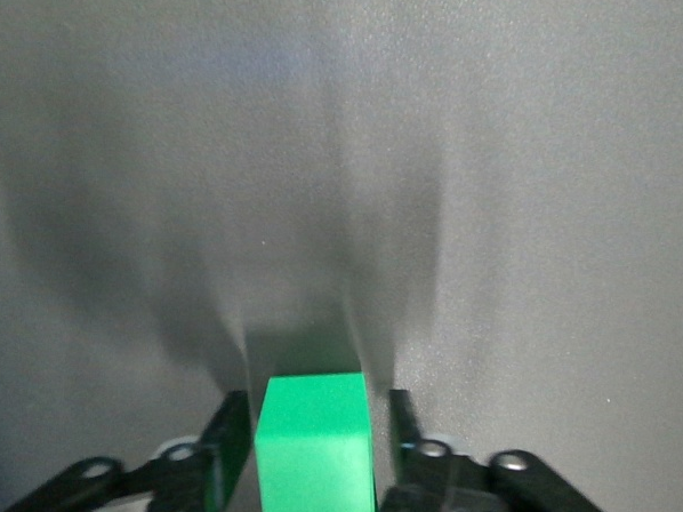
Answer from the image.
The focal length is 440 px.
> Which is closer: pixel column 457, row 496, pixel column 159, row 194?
pixel column 457, row 496
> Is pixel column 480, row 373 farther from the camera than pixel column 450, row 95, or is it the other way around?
pixel column 480, row 373
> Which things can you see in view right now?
I can see a green block, the two black fingers of my gripper, and a plain grey surface.
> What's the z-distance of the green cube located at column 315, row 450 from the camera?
0.129 m
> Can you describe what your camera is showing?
A bright green block sits between my two black gripper fingers over a smooth grey surface with soft shadows across it.
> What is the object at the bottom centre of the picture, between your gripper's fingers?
A green block
